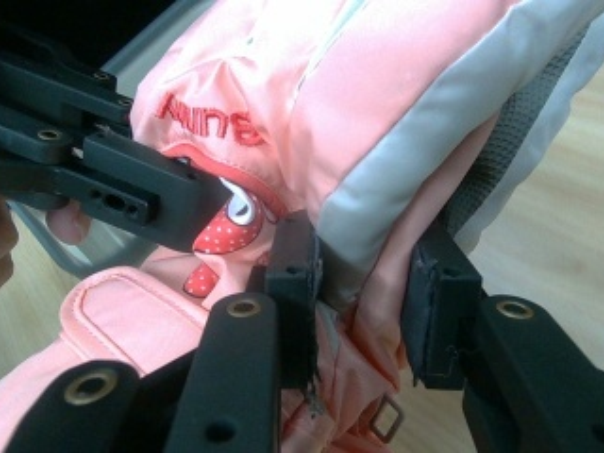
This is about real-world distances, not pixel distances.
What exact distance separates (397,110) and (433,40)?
0.01 meters

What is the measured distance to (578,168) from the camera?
266 millimetres

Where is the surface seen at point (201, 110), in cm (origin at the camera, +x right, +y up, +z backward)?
(-2.3, 2.7, -9.5)

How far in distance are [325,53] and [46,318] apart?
0.37 metres

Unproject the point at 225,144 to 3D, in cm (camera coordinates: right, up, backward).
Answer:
(-1.7, 1.9, -9.4)

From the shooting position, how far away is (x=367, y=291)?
92mm

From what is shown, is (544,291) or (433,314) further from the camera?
(544,291)

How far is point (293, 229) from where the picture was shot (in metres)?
0.09

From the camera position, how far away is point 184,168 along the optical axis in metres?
0.09

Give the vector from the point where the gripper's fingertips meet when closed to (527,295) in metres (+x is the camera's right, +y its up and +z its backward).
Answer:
(0.120, -0.034, -0.124)

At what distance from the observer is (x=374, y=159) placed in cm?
7.5

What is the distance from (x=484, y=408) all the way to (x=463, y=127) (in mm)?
48

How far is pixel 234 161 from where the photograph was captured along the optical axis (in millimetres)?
94

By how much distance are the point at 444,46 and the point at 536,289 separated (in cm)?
21.6

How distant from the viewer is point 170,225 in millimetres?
90

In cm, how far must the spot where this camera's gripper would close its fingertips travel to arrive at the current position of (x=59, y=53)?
12.7

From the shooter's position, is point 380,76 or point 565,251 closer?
point 380,76

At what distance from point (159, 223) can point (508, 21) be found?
0.08m

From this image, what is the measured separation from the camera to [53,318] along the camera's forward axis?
0.35 metres

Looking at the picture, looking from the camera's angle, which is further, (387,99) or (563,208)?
(563,208)

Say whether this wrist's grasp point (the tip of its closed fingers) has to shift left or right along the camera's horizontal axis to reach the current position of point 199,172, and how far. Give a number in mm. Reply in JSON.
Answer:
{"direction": "left", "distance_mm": 35}

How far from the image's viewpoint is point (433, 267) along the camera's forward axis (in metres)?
0.08

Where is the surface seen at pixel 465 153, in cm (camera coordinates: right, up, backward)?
(3.3, 1.5, -8.1)

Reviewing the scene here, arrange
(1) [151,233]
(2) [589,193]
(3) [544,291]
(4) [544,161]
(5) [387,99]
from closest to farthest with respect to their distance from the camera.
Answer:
(5) [387,99] < (1) [151,233] < (3) [544,291] < (2) [589,193] < (4) [544,161]

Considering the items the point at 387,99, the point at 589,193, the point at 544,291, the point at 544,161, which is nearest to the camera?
the point at 387,99

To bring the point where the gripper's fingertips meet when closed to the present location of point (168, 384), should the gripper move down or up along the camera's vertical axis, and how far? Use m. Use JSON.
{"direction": "down", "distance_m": 0.017}
